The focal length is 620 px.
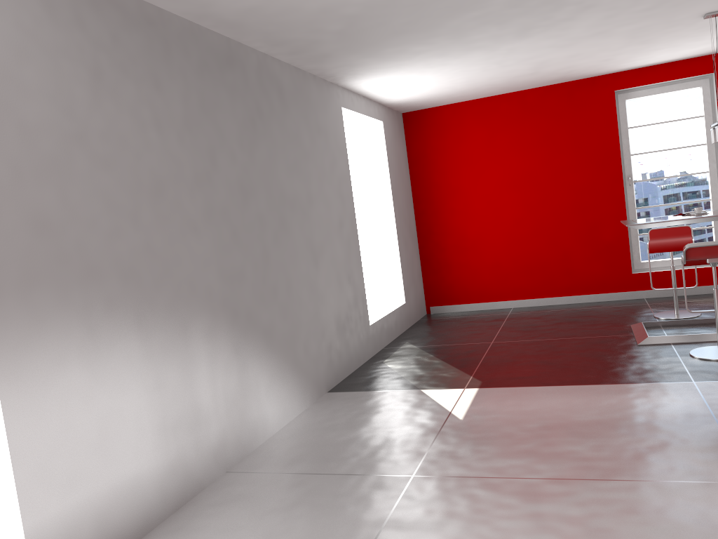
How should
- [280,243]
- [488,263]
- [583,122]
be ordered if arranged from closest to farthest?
[280,243], [583,122], [488,263]

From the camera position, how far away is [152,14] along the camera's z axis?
331 centimetres

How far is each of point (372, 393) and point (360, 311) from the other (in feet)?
3.93

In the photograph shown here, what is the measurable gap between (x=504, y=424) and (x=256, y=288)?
1768 mm

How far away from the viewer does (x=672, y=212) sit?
23.4ft

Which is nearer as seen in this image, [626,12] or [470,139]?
[626,12]

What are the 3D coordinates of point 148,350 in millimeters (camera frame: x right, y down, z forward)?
(-1024, 395, 3032)

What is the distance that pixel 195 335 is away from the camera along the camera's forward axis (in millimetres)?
3393

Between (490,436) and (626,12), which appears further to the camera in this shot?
(626,12)

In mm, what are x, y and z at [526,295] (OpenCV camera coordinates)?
(2069, 315, 7660)

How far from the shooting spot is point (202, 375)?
3.42 m

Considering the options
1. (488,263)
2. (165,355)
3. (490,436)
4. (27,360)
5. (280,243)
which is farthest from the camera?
(488,263)

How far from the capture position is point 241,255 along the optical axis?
3.92 meters

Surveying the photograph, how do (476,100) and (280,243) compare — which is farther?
(476,100)

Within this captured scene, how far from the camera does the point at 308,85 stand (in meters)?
5.18

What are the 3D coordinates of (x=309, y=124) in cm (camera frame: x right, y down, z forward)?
(-41, -119, 513)

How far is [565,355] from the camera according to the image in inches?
202

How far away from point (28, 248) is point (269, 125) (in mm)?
2326

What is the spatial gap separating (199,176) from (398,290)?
4017 millimetres

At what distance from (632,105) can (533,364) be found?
12.6 ft

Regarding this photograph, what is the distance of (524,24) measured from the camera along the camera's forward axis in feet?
15.2

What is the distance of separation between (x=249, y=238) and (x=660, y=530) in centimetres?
277

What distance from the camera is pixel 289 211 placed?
462cm
